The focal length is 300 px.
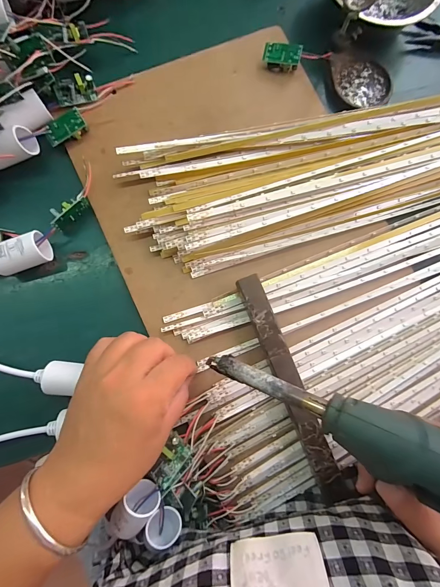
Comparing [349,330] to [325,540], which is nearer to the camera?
[325,540]

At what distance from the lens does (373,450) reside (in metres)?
0.17

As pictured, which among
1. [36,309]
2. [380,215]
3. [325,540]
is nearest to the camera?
[325,540]

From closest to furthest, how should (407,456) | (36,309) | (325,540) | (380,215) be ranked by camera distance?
(407,456) → (325,540) → (36,309) → (380,215)

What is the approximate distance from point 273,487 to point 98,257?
0.27 m

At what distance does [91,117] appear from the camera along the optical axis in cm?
31.0

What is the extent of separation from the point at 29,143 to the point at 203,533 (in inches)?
15.44

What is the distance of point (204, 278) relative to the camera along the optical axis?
0.29m

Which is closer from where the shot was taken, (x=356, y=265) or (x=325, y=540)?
(x=325, y=540)

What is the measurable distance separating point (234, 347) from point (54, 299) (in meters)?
0.17

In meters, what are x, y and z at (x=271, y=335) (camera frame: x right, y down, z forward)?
(0.046, 0.038, 0.261)

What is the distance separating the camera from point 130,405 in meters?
0.19

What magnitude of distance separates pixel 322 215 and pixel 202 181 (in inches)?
4.80

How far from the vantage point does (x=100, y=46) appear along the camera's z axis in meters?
0.32

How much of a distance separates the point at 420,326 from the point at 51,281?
356 mm

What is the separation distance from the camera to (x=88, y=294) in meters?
0.29

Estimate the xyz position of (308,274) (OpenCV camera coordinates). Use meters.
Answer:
(0.086, -0.018, 0.290)

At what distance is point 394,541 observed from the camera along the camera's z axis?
0.18 metres

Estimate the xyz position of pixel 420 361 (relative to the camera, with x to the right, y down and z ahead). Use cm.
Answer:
(19.3, 6.6, 27.9)

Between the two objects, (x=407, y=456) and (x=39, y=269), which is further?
(x=39, y=269)

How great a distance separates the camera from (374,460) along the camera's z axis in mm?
167

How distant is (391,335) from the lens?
0.929 ft

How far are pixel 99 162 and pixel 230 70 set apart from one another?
0.17 metres
